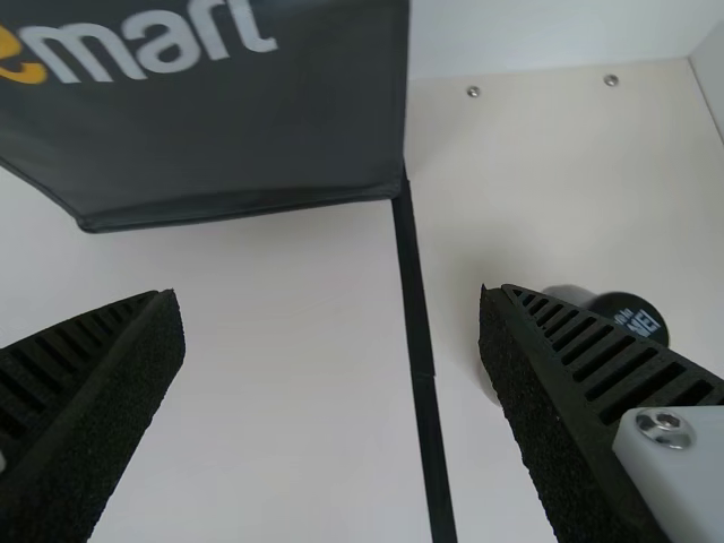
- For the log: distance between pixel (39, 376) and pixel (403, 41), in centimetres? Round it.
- approximately 24 centimetres
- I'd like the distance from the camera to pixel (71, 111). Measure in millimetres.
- approximately 255 millimetres
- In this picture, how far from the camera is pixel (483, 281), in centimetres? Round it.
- approximately 38 centimetres
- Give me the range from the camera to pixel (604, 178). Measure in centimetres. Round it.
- approximately 41 centimetres
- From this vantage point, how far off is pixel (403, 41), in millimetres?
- approximately 246 millimetres
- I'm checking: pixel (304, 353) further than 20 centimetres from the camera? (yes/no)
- yes
